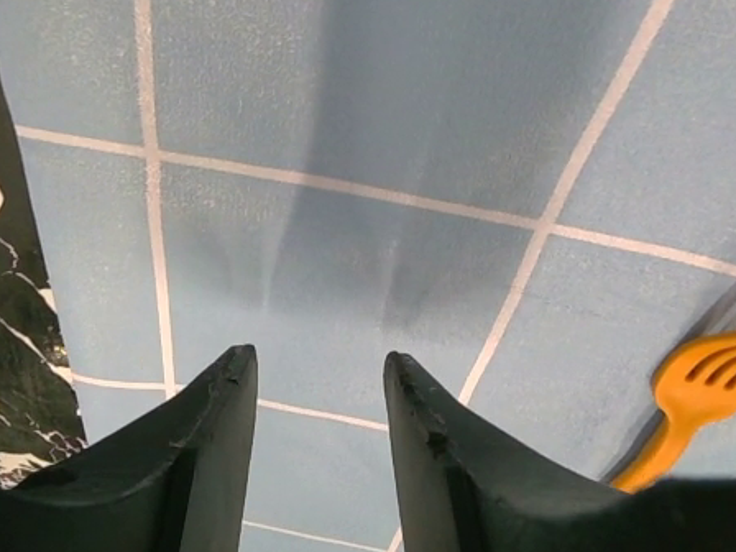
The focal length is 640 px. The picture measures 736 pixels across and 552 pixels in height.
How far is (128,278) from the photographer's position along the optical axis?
6.29 inches

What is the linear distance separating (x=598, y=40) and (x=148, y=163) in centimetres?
9.1

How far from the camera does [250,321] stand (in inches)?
6.50

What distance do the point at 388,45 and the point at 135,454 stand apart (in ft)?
0.258

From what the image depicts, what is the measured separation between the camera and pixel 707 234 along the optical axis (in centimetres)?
13.2

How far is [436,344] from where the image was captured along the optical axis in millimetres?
163

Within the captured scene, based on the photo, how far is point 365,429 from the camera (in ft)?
0.629

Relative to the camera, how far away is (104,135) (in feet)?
0.431

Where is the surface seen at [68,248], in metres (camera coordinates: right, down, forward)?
(-0.075, -0.007, 0.154)

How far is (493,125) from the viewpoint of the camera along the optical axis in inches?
4.77

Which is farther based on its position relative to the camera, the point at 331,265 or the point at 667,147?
the point at 331,265

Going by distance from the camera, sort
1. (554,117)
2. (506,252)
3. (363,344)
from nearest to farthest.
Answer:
(554,117)
(506,252)
(363,344)

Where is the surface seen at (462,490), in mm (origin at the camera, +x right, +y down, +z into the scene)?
(11, 25, 74)

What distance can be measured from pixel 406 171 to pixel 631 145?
0.138ft

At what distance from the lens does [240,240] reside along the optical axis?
0.482ft

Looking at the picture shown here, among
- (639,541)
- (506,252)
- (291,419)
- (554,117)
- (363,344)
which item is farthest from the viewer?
(291,419)

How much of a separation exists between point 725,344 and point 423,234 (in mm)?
72

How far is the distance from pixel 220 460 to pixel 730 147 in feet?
0.343

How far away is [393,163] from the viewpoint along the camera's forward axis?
129mm

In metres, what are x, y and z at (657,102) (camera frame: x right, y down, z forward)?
(0.051, -0.030, 0.115)

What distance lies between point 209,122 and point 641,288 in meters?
0.099

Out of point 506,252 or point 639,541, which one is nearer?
point 639,541

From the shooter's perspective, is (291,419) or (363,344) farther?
(291,419)
